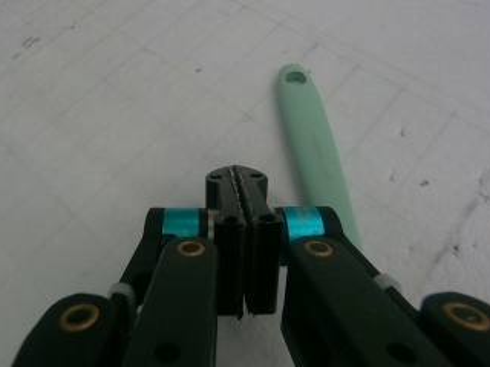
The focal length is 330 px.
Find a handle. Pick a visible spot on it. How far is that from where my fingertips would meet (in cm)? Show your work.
Where the fingertips would meet: pixel (225, 202), depth ≈ 11.2 cm
Handle: pixel (314, 146), depth ≈ 12.1 cm
Forward = object depth - fingertip depth = 12.1 - 11.2 = 0.9 cm
Right of the fingertips ≈ 3.3 cm
Down from the fingertips ≈ -2.0 cm
Distance = sqrt(forward^2 + right^2 + down^2) = sqrt(0.9^2 + 3.3^2 + (-2.0)^2) = 4.0 cm
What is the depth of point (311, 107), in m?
0.127
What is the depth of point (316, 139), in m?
0.121
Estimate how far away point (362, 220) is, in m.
0.109
